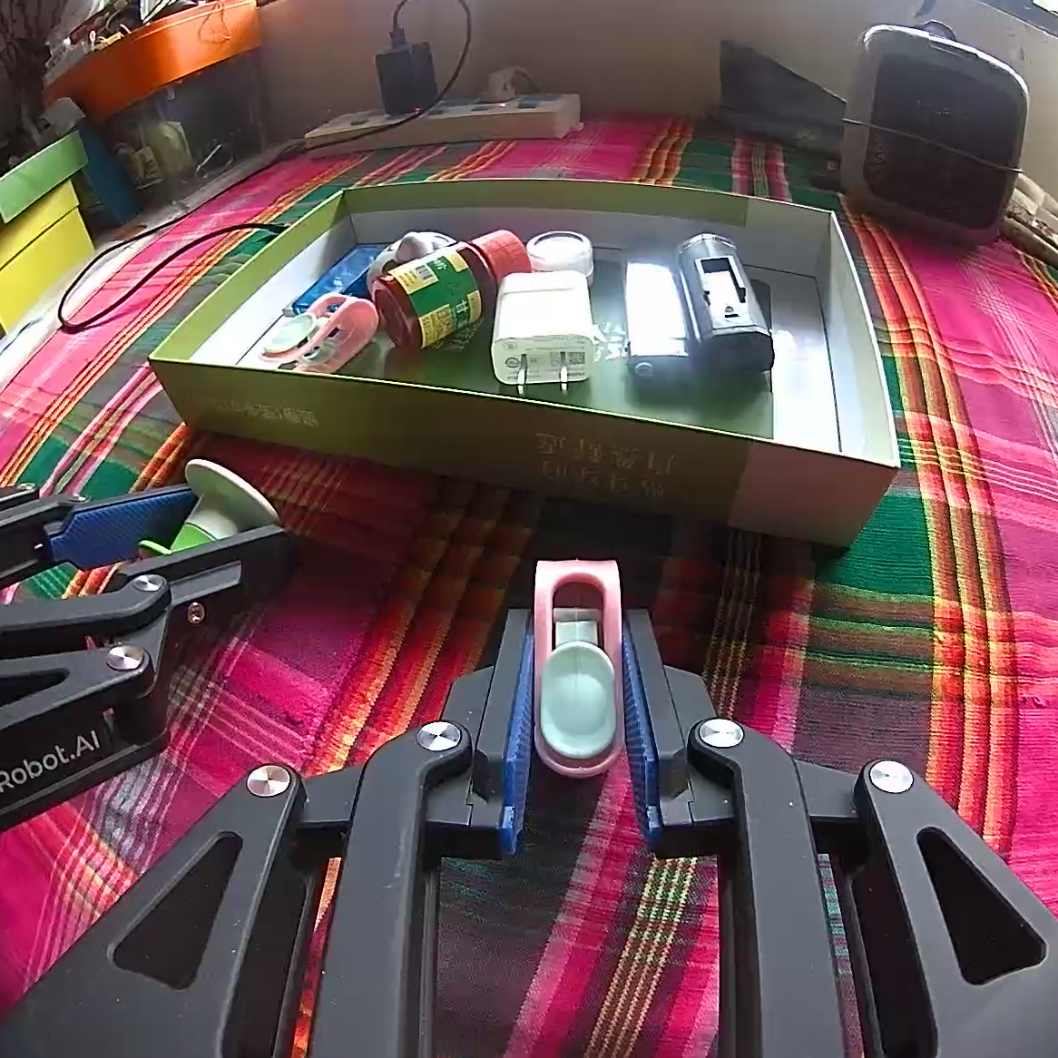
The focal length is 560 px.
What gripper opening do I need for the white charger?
3.2 centimeters
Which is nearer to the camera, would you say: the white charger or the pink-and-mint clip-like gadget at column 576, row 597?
the pink-and-mint clip-like gadget
